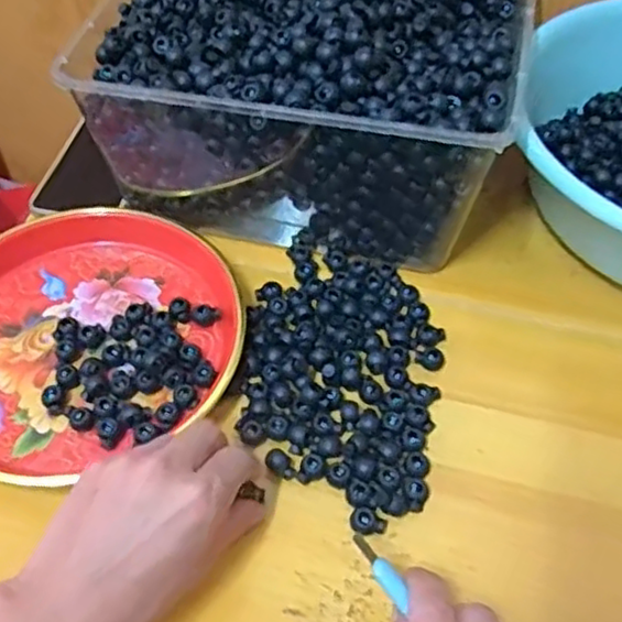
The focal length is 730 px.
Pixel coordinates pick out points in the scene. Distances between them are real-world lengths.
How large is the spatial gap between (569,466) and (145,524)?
25.0cm

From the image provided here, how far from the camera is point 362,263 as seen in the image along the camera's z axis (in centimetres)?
53.0

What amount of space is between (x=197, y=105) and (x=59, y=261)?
17.3 centimetres

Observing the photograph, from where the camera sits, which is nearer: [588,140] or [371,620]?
[371,620]

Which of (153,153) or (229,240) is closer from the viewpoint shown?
(153,153)

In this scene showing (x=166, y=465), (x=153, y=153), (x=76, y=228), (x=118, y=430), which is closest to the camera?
(x=166, y=465)

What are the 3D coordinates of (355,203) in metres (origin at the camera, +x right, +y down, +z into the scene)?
(0.029, -0.073, 0.491)

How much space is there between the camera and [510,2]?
0.523 m

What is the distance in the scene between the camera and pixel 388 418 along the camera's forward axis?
18.04 inches

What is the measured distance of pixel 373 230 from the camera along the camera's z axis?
51.4cm

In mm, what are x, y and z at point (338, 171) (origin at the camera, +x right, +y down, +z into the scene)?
(17, -89, 465)

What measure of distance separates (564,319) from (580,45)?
21.2 centimetres

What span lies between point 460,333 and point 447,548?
0.483ft

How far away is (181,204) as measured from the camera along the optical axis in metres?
0.538

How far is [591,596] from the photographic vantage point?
1.308ft

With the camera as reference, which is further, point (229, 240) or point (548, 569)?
point (229, 240)

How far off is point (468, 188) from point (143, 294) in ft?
0.777

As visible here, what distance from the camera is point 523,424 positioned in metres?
0.461

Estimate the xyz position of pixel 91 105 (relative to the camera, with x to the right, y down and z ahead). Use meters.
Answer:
(-0.146, -0.137, 0.473)

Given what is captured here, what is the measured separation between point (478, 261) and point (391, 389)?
13.1cm

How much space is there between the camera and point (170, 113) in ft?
1.494

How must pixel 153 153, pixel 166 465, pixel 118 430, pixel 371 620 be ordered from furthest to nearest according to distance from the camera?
pixel 153 153, pixel 118 430, pixel 371 620, pixel 166 465

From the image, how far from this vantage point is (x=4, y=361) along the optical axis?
48.4cm
